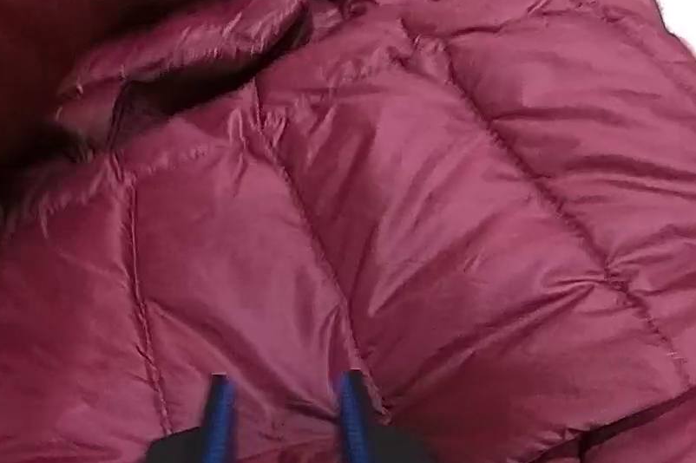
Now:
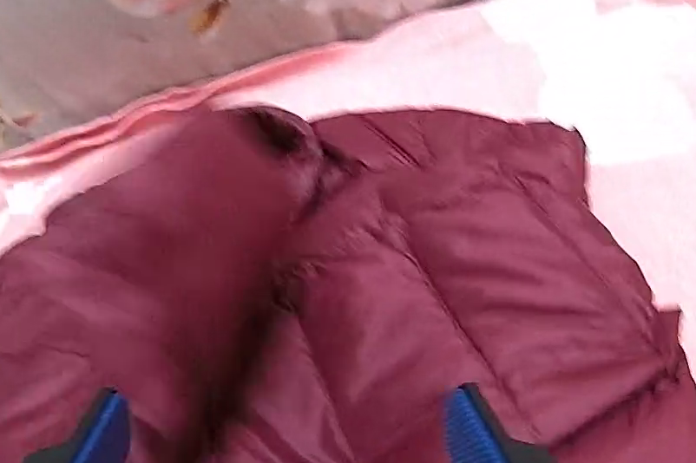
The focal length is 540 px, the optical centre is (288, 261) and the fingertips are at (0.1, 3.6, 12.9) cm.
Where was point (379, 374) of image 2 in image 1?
[417, 263]
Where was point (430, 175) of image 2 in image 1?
[470, 2]
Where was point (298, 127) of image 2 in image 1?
out of view
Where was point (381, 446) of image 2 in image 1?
[422, 377]
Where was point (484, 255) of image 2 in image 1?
[569, 93]
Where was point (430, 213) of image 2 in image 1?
[481, 36]
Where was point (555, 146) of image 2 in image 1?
out of view
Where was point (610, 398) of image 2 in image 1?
out of view
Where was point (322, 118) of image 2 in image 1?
out of view
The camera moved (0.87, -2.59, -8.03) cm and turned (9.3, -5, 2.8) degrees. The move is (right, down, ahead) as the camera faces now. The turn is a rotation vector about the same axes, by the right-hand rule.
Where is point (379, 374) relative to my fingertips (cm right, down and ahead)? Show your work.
Match in image 1: (417, 263)
Lens distortion: small
Without the rotation = (417, 263) rotated by (-9.3, 5, -2.8) degrees = (472, 345)
Disparity in x = 472 - 379 = 93 px
Pixels from centre = 472 - 288 = 184 px
Depth = (focal length × move right - pixels from centre × move ahead) / disparity = (540 × 0.87 - 184 × (-8.03)) / 93 = (469.8 - (-1477.52)) / 93 = 1947.32 / 93 = 20.9 cm
Right of the camera = (x - centre x) × depth / focal length = (379 - 288) × 20.9 / 540 = 3.5 cm
Down from the camera = (y - centre y) × depth / focal length = (374 - 261) × 20.9 / 540 = 4.4 cm
From the fingertips = (right, down, depth) - fingertips = (3.5, 4.4, 20.9) - (0.1, 3.6, 12.9) = (3.4, 0.8, 8.0) cm
Between the fingers? no
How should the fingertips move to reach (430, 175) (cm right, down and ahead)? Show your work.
Match in image 1: (470, 2)
Lens distortion: too large to triangulate
Depth by eye ≈ 26.4 cm
Right of the camera ≈ 7.1 cm
Down from the camera ≈ -4.3 cm
From the fingertips = (right, down, depth) - fingertips = (7.1, -4.3, 26.4) - (0.1, 3.6, 12.9) = (7.0, -7.9, 13.5) cm
Between the fingers? no
